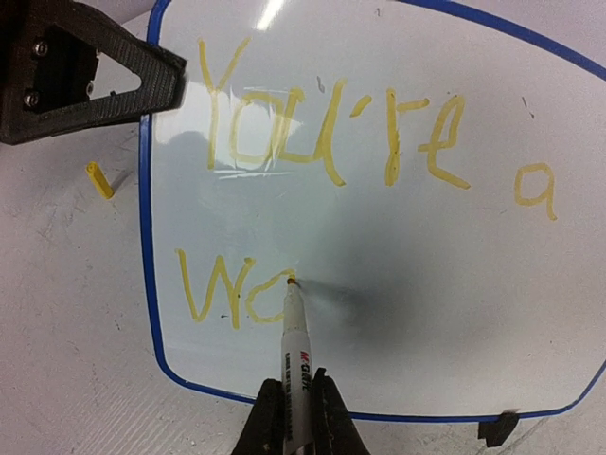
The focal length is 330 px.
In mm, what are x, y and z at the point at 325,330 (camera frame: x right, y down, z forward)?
(14, 48, 149)

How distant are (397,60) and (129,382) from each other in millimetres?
248

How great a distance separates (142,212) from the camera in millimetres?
133

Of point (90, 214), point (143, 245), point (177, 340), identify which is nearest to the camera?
point (143, 245)

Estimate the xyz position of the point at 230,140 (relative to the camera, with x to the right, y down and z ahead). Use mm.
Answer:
(-25, -33, 119)

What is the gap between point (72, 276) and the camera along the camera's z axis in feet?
0.771

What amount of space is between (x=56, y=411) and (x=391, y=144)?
283mm

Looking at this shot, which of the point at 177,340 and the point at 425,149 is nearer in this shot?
the point at 425,149

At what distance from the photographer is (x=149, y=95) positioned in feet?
0.358

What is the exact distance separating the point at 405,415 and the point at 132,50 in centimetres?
22.8

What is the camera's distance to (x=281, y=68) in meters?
0.106

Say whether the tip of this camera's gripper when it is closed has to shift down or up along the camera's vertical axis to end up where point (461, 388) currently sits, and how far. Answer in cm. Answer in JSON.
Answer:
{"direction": "down", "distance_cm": 4.0}

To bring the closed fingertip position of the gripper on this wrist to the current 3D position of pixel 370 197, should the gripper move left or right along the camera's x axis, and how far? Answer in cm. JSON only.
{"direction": "right", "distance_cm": 2.6}

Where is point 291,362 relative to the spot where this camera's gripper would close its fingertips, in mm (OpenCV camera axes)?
(-4, -10, 1)

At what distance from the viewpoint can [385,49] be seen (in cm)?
9.9

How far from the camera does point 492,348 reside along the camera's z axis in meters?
0.145

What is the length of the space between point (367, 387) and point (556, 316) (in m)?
0.113

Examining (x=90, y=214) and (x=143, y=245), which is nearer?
(x=143, y=245)

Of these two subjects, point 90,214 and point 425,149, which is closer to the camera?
point 425,149

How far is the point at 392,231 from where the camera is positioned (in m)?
0.129

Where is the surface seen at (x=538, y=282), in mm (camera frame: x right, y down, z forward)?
(120, 26, 129)

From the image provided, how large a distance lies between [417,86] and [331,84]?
0.031m

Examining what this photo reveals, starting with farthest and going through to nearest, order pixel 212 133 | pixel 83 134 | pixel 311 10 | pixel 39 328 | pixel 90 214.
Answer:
pixel 83 134 → pixel 90 214 → pixel 39 328 → pixel 212 133 → pixel 311 10

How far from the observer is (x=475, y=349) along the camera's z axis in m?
0.146

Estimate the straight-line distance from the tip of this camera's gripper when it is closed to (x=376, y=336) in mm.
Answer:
65

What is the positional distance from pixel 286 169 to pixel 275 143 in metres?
0.011

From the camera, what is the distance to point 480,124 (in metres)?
0.107
